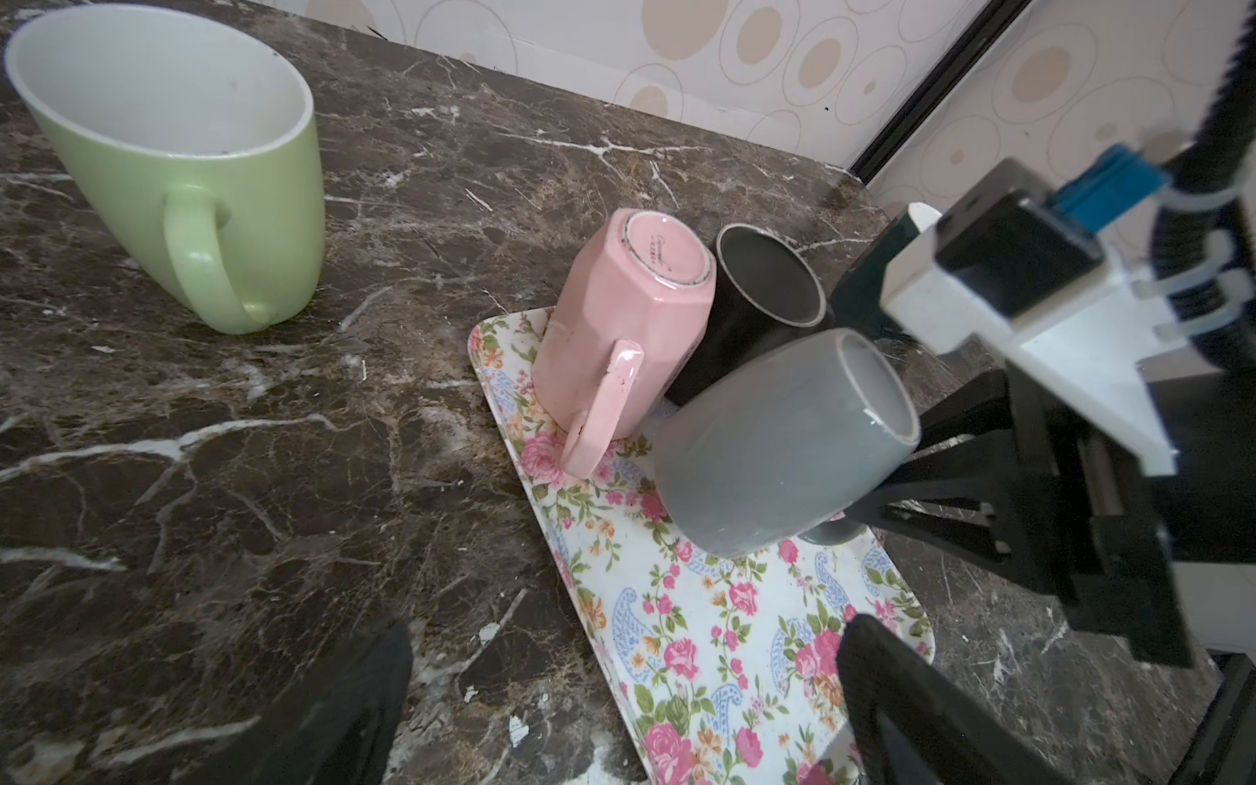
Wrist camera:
Question: If the black mug at pixel (769, 309) were nudged slightly to the left from the camera's view, would the black mug at pixel (769, 309) and the taller light-green mug at pixel (172, 110) end up closer together or further apart?
Answer: Closer together.

Question: Pulling the taller light-green mug at pixel (172, 110) toward the side edge of the photo it's farthest from: right or left?
Answer: Right.

